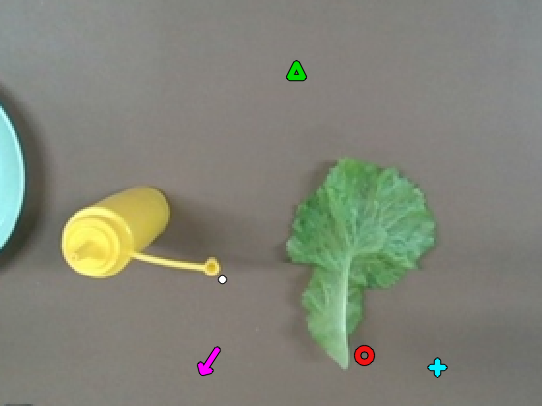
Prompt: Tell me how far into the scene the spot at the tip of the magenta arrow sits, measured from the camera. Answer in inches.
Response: Looks like 22.9 in.

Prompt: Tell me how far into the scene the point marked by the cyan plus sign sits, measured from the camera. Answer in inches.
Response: That's 22.7 in.

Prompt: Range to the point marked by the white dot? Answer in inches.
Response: That's 22.4 in.

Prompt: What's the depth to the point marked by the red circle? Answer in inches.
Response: Looks like 22.7 in.

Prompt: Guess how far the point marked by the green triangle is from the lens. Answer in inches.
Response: The camera is 21.3 in from the point marked by the green triangle.

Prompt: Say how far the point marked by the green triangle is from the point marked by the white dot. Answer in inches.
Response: My estimate is 7.6 in.

